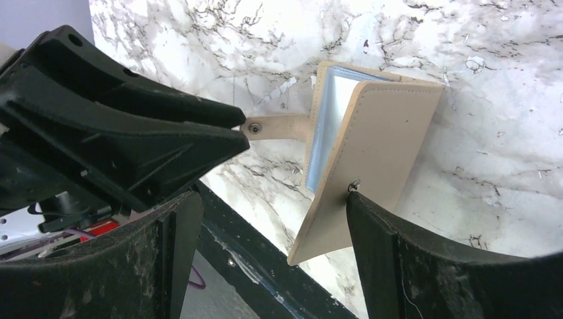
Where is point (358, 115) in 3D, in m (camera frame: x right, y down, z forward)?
(0.031, -0.019, 0.120)

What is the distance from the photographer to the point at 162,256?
10.1 centimetres

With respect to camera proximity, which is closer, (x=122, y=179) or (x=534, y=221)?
(x=534, y=221)

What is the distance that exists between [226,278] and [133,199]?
259 mm

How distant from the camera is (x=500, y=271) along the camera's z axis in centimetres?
4.4

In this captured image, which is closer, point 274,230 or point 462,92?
point 462,92

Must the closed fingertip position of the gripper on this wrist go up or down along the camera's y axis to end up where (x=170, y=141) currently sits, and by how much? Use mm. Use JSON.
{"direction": "up", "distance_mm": 30}

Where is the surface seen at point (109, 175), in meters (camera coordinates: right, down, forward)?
(-0.099, 0.008, 0.163)

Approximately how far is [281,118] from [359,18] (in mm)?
89

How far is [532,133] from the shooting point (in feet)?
0.445

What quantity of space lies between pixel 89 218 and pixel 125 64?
24.1 cm

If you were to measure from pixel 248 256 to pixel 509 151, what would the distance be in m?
0.280

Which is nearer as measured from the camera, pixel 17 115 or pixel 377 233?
pixel 377 233

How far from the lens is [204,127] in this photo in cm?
18.0

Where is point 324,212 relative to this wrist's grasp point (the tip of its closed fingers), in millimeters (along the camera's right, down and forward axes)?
(26, 6, -8)

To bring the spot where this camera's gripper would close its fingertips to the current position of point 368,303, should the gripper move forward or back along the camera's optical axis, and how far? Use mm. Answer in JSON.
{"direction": "back", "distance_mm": 37}

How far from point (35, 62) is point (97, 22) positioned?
409 millimetres

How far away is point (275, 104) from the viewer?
0.246m

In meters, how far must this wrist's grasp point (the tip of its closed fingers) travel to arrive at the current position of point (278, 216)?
0.140

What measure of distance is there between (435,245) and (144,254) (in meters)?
0.085

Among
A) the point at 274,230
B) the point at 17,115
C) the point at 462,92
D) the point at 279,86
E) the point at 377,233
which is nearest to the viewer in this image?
the point at 377,233

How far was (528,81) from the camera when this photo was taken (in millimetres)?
132

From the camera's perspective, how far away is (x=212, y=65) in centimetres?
29.1

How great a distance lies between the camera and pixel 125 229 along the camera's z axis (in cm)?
9.5

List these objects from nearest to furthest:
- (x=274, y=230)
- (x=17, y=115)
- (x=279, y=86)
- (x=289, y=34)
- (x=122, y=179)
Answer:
(x=17, y=115) < (x=122, y=179) < (x=289, y=34) < (x=279, y=86) < (x=274, y=230)

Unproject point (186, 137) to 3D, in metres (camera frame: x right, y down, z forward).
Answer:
(-0.058, -0.014, 0.172)

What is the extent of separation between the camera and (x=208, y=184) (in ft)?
1.196
